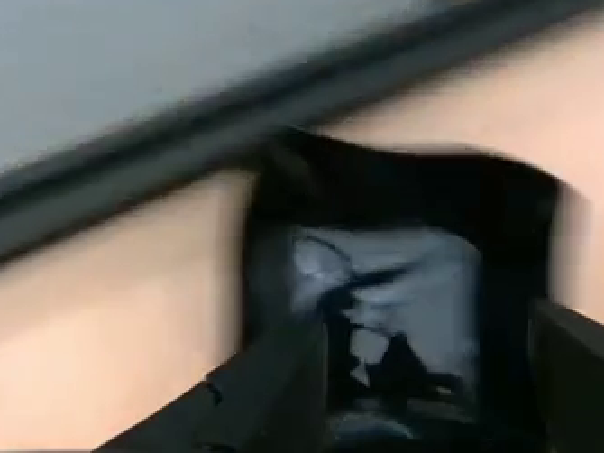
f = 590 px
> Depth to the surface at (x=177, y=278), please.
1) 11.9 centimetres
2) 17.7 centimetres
2) 17.7 centimetres
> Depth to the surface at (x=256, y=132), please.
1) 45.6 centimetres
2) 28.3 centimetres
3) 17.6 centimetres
3) 17.6 centimetres
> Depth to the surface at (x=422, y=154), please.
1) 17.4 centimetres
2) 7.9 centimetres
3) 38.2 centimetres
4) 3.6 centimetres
1) 17.4 centimetres
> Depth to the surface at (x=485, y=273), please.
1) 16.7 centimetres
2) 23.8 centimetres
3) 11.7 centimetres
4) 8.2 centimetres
1) 16.7 centimetres
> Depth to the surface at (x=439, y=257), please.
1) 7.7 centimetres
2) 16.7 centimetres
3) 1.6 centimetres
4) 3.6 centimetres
2) 16.7 centimetres
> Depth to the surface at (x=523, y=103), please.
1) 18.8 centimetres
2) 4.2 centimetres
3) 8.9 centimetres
1) 18.8 centimetres
